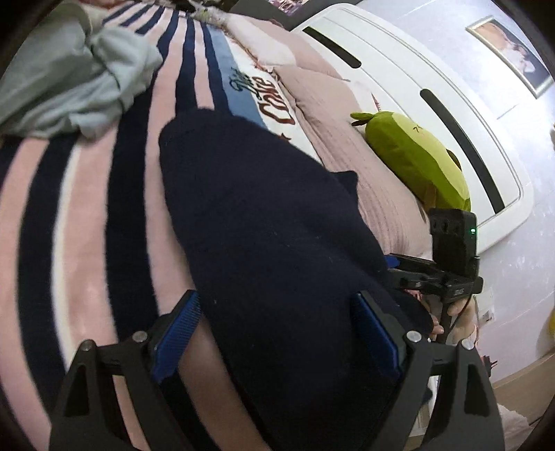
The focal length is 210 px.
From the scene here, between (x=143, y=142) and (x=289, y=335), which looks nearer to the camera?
(x=289, y=335)

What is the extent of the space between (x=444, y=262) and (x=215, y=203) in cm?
27.3

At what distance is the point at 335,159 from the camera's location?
1.274ft

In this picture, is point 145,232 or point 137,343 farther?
point 145,232

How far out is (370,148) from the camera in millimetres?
456

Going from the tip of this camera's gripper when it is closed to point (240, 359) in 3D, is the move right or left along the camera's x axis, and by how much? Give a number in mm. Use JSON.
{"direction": "left", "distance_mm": 21}

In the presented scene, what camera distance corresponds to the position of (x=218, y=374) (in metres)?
0.12

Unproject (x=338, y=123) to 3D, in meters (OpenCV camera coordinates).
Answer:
(0.140, -0.251, 0.419)

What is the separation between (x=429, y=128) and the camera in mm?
553

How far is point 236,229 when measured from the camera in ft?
0.43

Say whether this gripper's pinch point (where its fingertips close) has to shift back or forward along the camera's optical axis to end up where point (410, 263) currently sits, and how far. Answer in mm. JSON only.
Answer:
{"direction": "forward", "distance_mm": 118}

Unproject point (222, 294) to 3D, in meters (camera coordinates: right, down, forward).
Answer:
(-0.032, 0.035, 0.119)

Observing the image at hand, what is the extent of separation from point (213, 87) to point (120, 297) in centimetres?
35.4

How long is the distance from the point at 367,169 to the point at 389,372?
0.38 metres

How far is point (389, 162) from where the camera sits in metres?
0.44

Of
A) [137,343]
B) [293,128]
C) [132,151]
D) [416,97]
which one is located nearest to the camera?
[137,343]

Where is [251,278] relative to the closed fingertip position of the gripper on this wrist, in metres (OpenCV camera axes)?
(-0.014, -0.010, -0.012)

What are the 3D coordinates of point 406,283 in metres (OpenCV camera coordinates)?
(0.127, 0.048, 0.175)

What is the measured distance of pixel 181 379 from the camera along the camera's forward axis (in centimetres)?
10.1

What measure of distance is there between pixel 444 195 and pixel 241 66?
2.021 feet

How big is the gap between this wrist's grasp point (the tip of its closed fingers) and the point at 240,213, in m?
0.05

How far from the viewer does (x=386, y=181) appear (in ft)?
1.23

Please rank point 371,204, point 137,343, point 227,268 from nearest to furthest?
point 137,343 → point 227,268 → point 371,204

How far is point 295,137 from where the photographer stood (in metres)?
0.39

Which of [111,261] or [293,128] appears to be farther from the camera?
[293,128]

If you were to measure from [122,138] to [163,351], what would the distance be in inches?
7.24

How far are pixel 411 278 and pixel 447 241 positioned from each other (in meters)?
0.09
